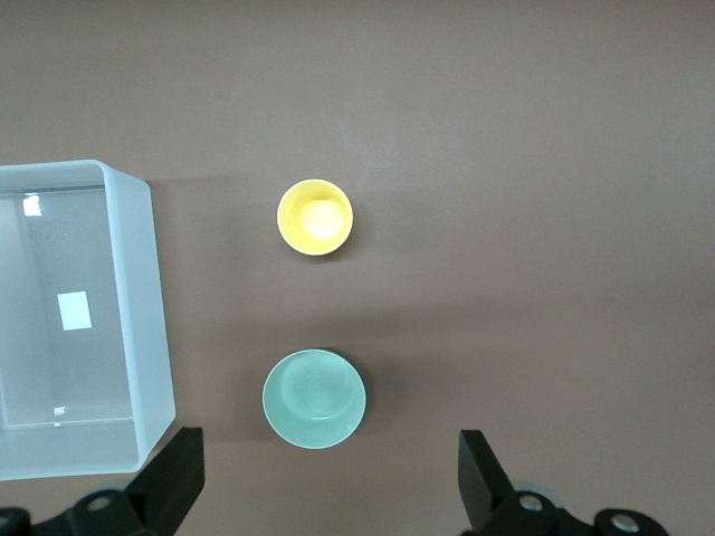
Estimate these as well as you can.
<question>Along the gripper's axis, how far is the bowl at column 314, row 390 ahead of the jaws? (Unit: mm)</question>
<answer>367 mm</answer>
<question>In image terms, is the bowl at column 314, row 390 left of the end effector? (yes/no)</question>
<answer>yes</answer>
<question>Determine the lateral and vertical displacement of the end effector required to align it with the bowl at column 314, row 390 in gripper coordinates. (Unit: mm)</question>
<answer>48 mm to the left / 117 mm down</answer>
